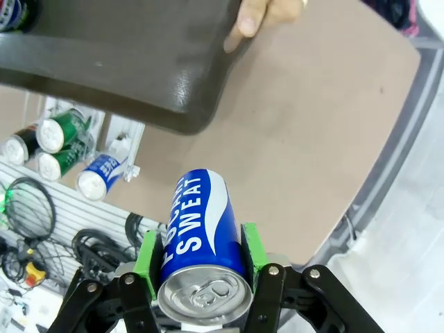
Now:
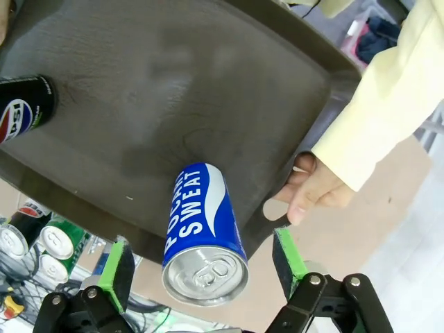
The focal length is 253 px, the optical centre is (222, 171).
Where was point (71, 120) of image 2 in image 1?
[60, 22]
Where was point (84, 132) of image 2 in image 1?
[70, 28]
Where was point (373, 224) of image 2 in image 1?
[370, 117]
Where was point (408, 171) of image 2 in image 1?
[394, 61]
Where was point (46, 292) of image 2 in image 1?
[64, 251]
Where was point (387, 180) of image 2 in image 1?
[373, 69]
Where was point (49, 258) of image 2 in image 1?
[45, 157]
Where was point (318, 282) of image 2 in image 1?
on the gripper
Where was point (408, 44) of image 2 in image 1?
out of view
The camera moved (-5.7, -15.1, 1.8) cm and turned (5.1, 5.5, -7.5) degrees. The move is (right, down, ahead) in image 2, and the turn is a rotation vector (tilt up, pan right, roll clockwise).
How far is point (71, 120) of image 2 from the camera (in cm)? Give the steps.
In image 1: (60, 22)
Lens distortion: too large to triangulate
Depth ≈ 22.1 cm
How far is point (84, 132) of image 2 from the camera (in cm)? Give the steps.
In image 1: (70, 28)
Lens distortion: too large to triangulate
Depth ≈ 22.8 cm
